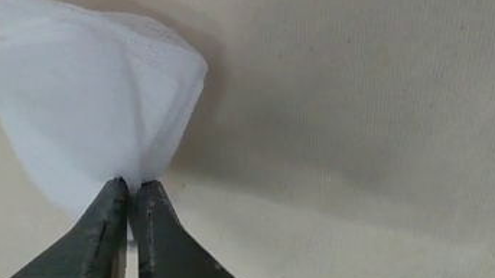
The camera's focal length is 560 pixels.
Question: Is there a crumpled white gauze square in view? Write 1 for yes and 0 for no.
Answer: 1

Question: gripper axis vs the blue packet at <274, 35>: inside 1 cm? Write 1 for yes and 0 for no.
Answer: This image doesn't seem to have a blue packet in it.

